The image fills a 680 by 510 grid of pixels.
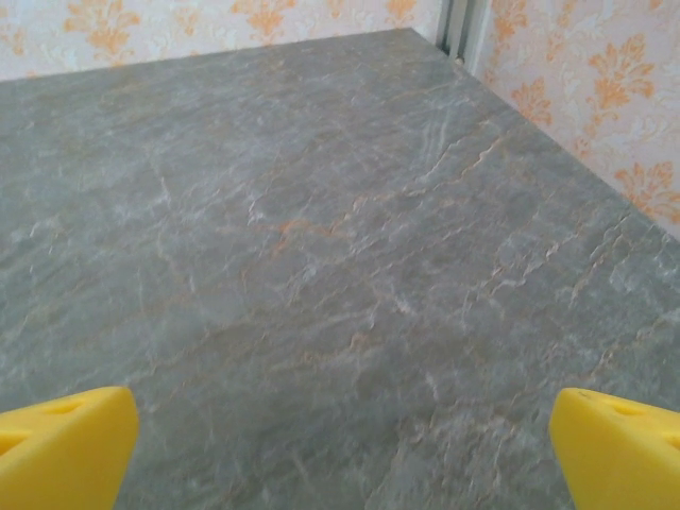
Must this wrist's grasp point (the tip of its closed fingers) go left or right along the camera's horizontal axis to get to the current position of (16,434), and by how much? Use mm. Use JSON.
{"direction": "left", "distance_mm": 56}

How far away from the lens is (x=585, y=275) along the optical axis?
216 mm

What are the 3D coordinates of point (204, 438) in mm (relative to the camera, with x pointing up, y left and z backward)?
(-72, 54, -160)

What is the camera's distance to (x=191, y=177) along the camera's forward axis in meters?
0.269

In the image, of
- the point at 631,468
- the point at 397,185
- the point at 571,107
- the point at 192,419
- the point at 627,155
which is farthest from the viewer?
the point at 571,107

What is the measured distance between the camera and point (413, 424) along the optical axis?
164 millimetres

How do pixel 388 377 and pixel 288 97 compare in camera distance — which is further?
pixel 288 97

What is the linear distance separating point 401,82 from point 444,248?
19.8 cm

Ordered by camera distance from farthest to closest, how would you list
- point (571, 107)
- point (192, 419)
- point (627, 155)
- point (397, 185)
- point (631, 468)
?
point (571, 107) → point (627, 155) → point (397, 185) → point (192, 419) → point (631, 468)

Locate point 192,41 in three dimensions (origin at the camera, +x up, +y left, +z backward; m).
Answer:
(0.199, 0.144, -0.391)

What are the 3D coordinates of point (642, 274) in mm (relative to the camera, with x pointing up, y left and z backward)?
(-12, -157, -217)

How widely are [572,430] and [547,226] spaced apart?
178 millimetres

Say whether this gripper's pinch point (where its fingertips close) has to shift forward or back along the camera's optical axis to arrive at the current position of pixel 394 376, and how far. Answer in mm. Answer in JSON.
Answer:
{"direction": "forward", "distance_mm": 85}

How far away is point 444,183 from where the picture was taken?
0.268 m

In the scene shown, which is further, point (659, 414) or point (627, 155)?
point (627, 155)

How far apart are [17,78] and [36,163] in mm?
149

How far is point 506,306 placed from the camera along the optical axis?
20.3cm

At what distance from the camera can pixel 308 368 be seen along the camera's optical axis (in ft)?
0.590

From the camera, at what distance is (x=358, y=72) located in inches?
14.76

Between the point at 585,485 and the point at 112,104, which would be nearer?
the point at 585,485

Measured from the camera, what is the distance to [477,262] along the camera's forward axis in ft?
0.727

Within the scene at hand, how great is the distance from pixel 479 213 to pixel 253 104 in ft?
0.657

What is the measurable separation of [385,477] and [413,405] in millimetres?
30

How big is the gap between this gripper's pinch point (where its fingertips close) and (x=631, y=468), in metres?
0.054

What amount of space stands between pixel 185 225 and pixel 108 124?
14.0 centimetres

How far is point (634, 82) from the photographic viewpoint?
0.294m

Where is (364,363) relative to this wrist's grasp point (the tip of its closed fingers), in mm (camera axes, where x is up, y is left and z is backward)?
(-14, -9, -88)
